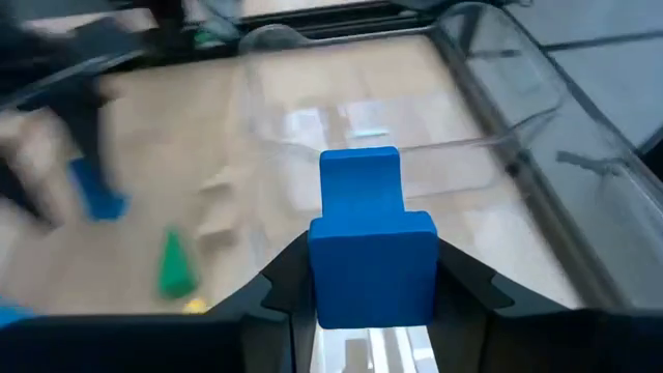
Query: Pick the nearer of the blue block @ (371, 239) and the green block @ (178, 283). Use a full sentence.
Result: Of the blue block @ (371, 239) and the green block @ (178, 283), the shallower in depth is the blue block.
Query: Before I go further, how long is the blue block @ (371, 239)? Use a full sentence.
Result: The estimate for the length of the blue block @ (371, 239) is 2in.
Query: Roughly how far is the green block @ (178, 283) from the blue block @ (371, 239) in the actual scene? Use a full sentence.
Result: The direct distance between the green block @ (178, 283) and the blue block @ (371, 239) works out to 9in.
